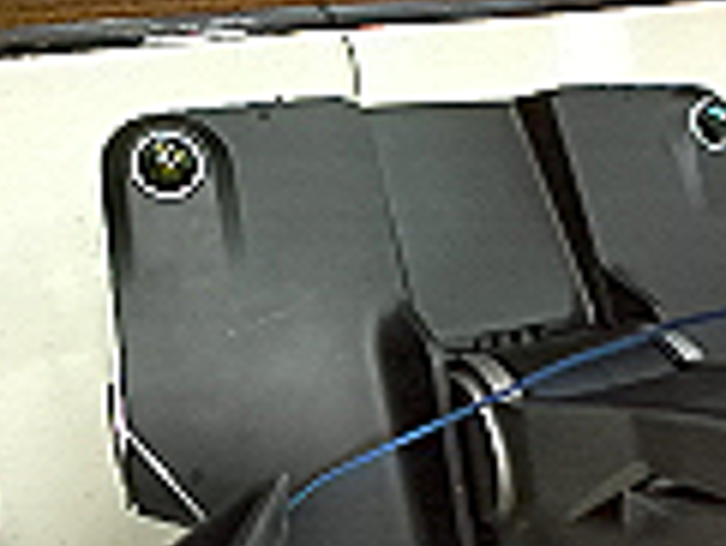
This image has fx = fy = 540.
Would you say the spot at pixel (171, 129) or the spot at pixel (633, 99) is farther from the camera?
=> The spot at pixel (633, 99)
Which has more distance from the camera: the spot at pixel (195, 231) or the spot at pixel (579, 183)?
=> The spot at pixel (579, 183)
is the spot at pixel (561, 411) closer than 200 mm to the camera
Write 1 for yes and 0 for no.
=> 0
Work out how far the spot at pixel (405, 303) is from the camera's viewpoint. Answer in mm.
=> 438 mm
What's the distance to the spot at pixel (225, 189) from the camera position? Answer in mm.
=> 434 mm
